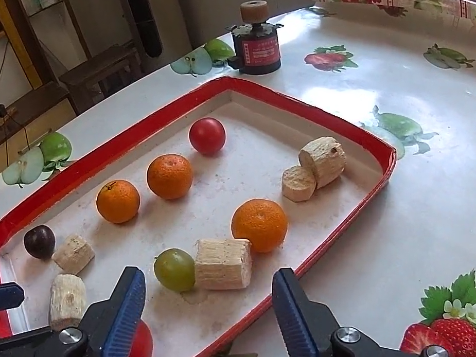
With the beige rough chunk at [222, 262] as the destination, does the tomato at [208, 137] travel closer to the camera or farther from the camera?
(a) farther
(b) closer
(b) closer
With the beige rough chunk as the reference, is the tomato at [208, 137] down or up on screen?
(a) up
(b) down
(a) up
I'm curious, is the tomato at [208, 137] wider than 6 cm?
(a) Yes
(b) No
(b) No
The red label is the goal; which way does the beige rough chunk move relative to the camera: farther or closer?
(a) farther
(b) closer
(a) farther
The beige rough chunk stays put; to reach it, must the tray at [268, 125] move farther from the camera or closer to it?
(a) closer
(b) farther
(a) closer
To head to the red label, should the tomato at [208, 137] move down or up in the image?
(a) up
(b) down
(a) up
